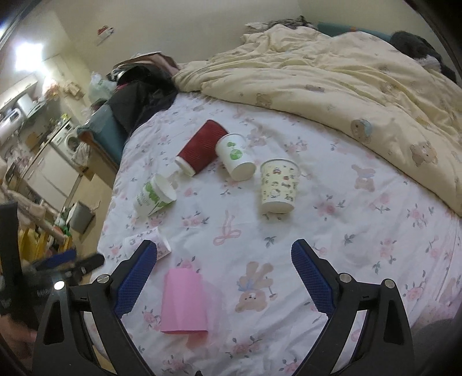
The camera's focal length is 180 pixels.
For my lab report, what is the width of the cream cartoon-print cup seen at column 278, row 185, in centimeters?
That'd be about 5.9 centimeters.
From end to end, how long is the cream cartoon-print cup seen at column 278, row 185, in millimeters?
Approximately 88 millimeters.
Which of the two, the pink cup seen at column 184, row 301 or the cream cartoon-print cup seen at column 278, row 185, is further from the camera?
I think the cream cartoon-print cup.
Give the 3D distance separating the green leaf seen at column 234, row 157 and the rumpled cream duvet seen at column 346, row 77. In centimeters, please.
That's roughly 45.8 centimeters.
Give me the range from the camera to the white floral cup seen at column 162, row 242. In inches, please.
Close to 11.1 inches.
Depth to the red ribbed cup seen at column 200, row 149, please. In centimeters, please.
39.3 centimeters.
